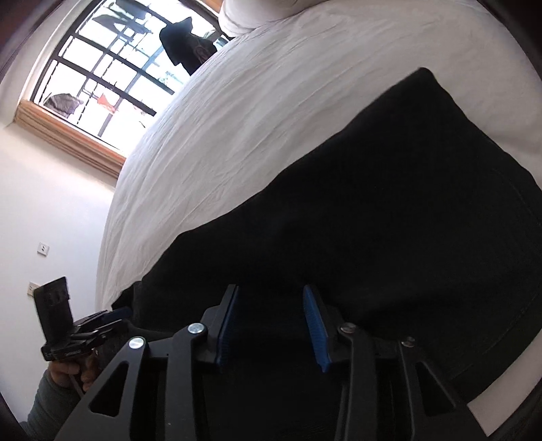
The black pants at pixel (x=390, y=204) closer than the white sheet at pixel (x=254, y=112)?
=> Yes.
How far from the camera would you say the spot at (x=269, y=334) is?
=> Around 0.127m.
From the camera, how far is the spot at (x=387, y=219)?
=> Around 0.111m.
